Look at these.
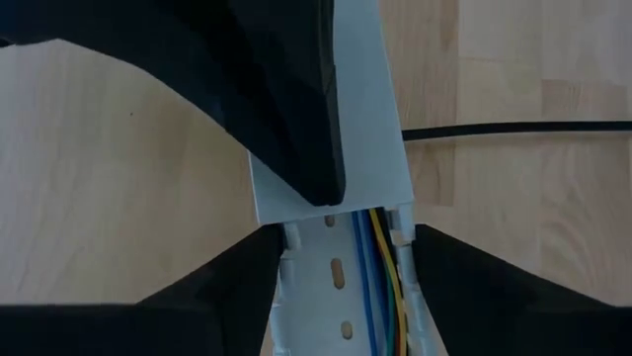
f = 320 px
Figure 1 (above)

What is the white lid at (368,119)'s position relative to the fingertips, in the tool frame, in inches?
right: 0.2, up: 1.5, forward: 0.2
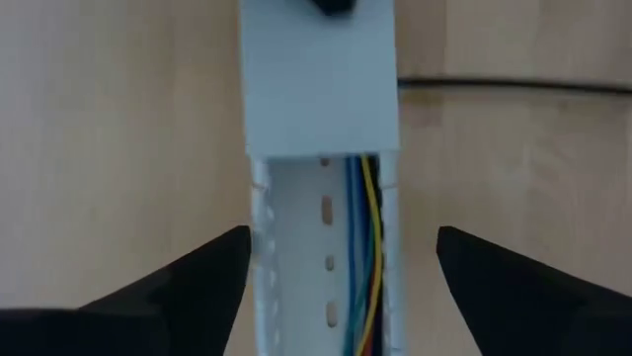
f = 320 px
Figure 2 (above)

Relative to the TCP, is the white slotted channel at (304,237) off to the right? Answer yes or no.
no
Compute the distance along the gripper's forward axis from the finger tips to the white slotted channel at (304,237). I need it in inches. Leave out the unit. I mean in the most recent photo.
1.1
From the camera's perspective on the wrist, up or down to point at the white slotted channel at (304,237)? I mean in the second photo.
down
